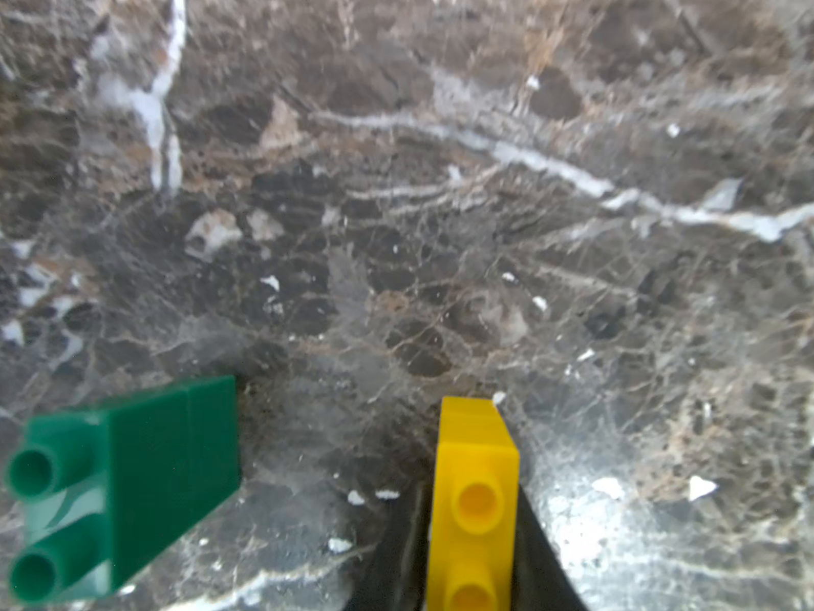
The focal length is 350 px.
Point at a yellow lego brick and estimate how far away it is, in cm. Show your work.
Pixel: (478, 462)
Endpoints: (433, 505), (516, 511)
Span in the image = √((516 − 433)² + (511 − 505)²) = 83 px
Actual span ≈ 1.6 cm
Distance from the camera = focal length × actual span / span in the image = 350 × 1.6 / 83 = 6.7 cm
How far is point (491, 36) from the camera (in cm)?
10.9
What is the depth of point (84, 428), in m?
0.063
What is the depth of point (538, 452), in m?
0.103
